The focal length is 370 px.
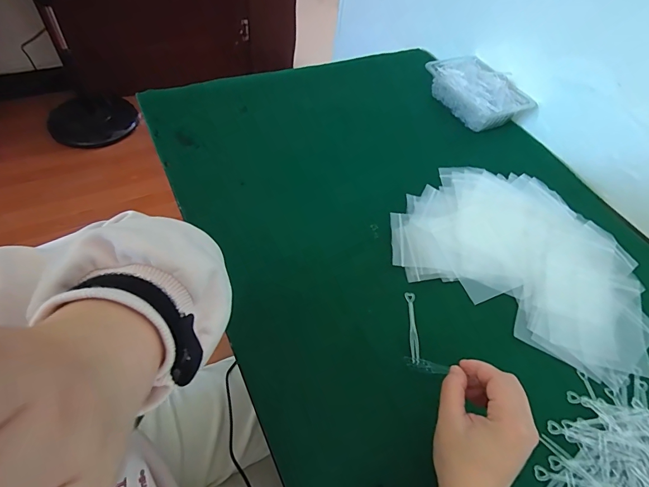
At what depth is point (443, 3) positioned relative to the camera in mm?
1107

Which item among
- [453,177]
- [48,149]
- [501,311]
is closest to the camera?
[501,311]

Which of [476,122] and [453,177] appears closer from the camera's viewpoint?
[453,177]

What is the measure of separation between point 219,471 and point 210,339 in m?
0.352

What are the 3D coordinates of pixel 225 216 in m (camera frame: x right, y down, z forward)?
(-0.204, -0.055, 0.764)

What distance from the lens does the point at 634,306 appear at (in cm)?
46.0

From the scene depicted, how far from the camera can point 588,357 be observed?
424 millimetres

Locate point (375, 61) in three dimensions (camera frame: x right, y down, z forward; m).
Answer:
(0.105, -0.379, 0.774)

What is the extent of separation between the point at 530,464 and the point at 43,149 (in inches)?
76.66

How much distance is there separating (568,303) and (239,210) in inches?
23.03

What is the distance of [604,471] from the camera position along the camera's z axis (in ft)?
1.162

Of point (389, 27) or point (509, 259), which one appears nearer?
point (509, 259)

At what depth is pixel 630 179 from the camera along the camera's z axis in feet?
1.991

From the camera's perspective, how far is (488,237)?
49.6cm

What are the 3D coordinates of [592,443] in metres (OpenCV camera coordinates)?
(0.267, 0.199, 0.370)

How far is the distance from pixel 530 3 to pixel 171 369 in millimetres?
1264

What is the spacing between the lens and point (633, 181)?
60.4cm

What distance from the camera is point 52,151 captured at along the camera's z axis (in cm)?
158.2

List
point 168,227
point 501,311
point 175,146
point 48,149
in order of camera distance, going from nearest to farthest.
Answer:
point 168,227 → point 501,311 → point 175,146 → point 48,149

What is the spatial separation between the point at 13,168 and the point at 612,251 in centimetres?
199.9

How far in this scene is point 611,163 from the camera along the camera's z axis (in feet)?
2.052

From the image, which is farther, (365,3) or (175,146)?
(365,3)

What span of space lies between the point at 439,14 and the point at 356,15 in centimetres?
25.0
